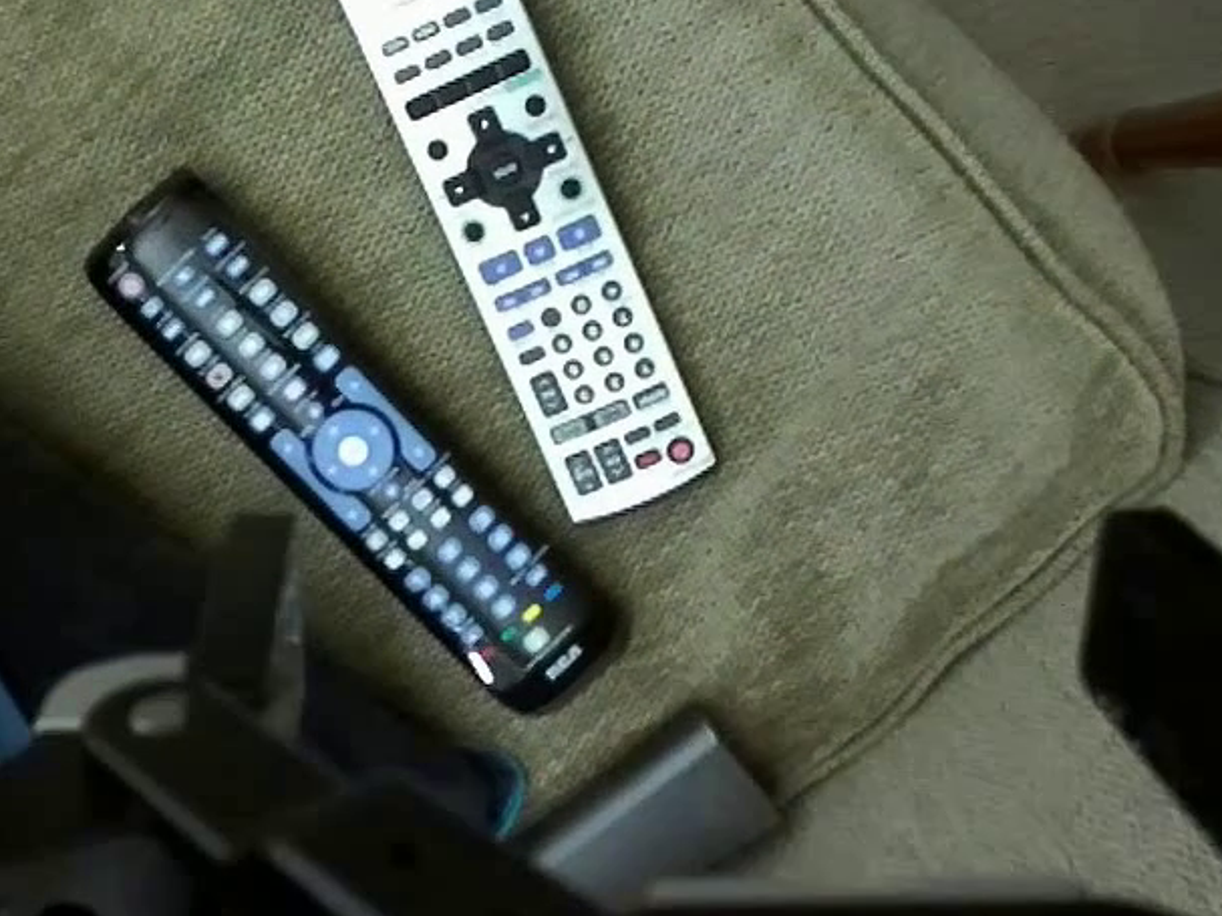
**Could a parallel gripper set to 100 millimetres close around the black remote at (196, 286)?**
Yes

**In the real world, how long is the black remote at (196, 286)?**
Roughly 205 millimetres

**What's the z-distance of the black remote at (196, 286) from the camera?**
Roughly 453 millimetres

